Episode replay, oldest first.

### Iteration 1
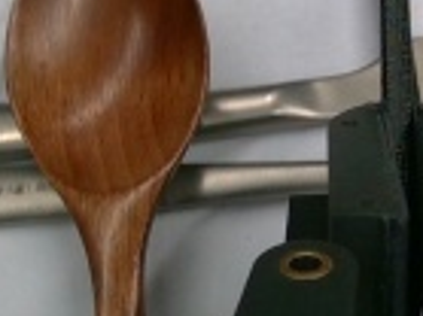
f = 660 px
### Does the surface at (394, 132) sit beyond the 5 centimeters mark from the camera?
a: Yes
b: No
a: Yes

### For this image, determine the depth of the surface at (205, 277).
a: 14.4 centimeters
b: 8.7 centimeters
a: 14.4 centimeters

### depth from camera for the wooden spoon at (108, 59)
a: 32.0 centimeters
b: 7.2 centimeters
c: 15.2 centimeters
c: 15.2 centimeters


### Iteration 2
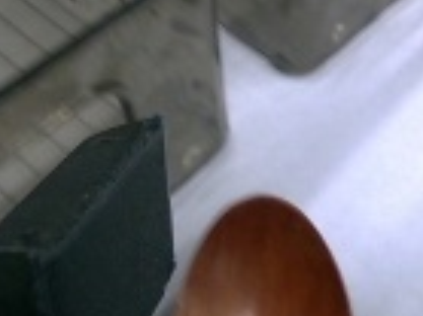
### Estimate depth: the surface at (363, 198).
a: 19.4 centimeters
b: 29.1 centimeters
a: 19.4 centimeters

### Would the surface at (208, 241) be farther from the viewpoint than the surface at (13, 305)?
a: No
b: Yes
b: Yes

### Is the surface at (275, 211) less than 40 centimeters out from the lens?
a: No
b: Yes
b: Yes

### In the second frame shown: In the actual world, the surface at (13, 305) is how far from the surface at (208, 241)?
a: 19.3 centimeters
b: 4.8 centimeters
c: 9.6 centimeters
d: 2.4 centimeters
c: 9.6 centimeters


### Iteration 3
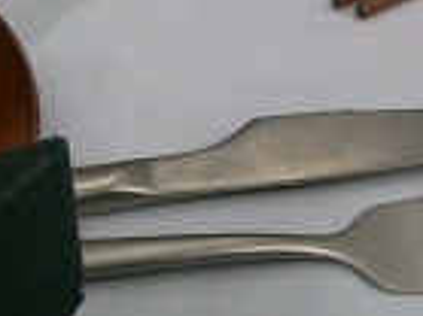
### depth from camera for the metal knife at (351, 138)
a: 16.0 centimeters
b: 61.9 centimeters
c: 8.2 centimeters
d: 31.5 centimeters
a: 16.0 centimeters


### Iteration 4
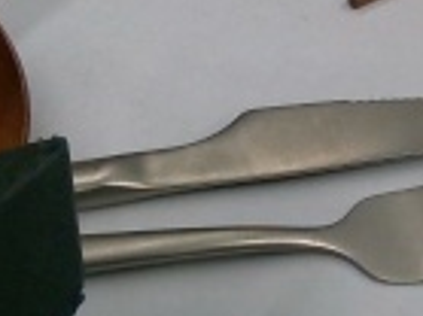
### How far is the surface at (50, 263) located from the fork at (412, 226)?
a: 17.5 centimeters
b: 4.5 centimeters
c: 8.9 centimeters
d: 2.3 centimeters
c: 8.9 centimeters


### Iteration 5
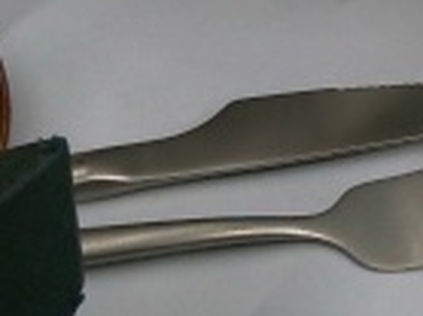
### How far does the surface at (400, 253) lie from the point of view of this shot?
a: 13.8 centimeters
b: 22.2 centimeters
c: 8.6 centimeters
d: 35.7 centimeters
a: 13.8 centimeters


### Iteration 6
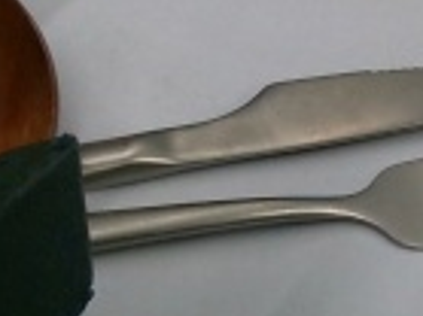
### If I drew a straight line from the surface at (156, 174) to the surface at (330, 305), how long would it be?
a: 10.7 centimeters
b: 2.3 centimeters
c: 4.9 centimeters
c: 4.9 centimeters

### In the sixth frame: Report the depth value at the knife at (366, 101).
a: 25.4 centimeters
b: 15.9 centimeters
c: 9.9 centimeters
b: 15.9 centimeters

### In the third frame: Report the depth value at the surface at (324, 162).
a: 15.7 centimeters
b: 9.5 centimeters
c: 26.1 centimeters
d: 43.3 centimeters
a: 15.7 centimeters

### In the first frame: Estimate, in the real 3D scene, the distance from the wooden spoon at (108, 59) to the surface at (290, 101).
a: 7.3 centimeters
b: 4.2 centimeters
b: 4.2 centimeters

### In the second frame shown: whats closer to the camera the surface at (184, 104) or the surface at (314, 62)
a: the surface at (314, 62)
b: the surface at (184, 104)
b: the surface at (184, 104)

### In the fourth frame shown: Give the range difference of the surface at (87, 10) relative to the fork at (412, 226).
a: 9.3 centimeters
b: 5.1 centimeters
b: 5.1 centimeters

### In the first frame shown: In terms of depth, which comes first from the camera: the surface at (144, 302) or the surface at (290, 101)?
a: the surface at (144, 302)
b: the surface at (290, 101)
a: the surface at (144, 302)

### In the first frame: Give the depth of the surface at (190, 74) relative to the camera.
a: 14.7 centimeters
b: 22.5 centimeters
a: 14.7 centimeters

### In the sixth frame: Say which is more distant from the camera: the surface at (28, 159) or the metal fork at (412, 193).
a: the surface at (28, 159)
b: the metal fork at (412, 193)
b: the metal fork at (412, 193)

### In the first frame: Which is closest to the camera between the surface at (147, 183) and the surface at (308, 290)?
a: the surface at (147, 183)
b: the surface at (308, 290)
b: the surface at (308, 290)

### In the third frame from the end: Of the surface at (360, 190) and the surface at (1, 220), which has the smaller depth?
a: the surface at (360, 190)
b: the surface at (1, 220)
b: the surface at (1, 220)

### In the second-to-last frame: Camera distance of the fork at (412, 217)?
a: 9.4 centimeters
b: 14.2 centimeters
b: 14.2 centimeters

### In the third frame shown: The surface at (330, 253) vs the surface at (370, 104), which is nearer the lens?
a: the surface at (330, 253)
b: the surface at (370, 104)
a: the surface at (330, 253)

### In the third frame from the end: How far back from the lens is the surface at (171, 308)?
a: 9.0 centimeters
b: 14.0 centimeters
b: 14.0 centimeters

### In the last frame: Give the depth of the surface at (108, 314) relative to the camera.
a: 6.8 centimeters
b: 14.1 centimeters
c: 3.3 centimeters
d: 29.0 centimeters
b: 14.1 centimeters

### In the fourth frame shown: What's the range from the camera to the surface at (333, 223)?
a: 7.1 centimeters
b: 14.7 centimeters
b: 14.7 centimeters

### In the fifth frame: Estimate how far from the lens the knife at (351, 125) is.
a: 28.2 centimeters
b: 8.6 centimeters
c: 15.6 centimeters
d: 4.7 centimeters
c: 15.6 centimeters

